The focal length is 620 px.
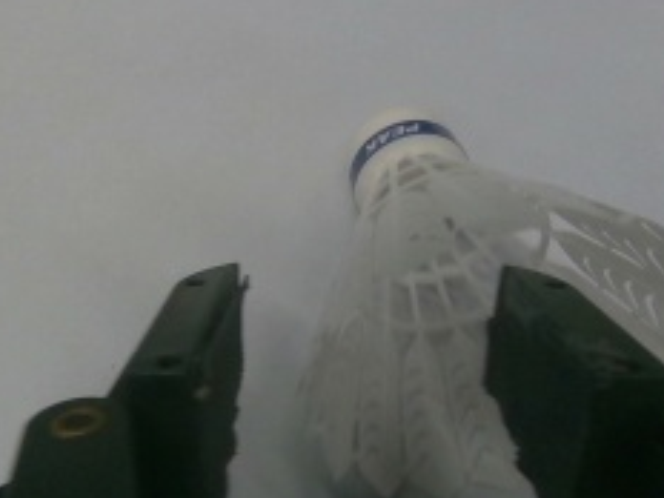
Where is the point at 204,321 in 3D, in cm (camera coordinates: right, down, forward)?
(-1.7, 1.0, 8.2)

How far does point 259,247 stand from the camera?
0.151m

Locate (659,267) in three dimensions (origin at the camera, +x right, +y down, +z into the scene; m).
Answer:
(0.061, 0.004, 0.118)

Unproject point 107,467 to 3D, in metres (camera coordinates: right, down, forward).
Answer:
(-0.022, 0.022, 0.060)

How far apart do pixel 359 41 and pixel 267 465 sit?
5.06 inches

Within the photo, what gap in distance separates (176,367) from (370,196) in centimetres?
7.6

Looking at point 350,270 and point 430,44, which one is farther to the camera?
point 430,44

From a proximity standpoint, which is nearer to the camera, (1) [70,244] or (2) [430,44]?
(1) [70,244]

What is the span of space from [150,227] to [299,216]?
0.038 meters

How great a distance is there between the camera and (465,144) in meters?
0.168

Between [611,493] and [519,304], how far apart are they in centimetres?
2.8

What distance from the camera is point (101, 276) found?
0.485 feet

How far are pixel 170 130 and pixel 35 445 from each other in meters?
0.124

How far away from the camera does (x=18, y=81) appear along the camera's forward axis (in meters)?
0.188

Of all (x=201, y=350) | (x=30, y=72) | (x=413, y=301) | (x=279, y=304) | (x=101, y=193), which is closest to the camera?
(x=201, y=350)

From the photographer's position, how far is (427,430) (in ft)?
0.391

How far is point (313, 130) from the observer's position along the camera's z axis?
172 millimetres

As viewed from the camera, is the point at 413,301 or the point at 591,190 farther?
the point at 591,190

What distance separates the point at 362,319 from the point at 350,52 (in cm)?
10.6

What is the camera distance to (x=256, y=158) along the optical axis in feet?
0.549

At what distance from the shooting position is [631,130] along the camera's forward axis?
168 millimetres

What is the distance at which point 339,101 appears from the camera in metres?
0.178

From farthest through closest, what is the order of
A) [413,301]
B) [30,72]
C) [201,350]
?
[30,72]
[413,301]
[201,350]
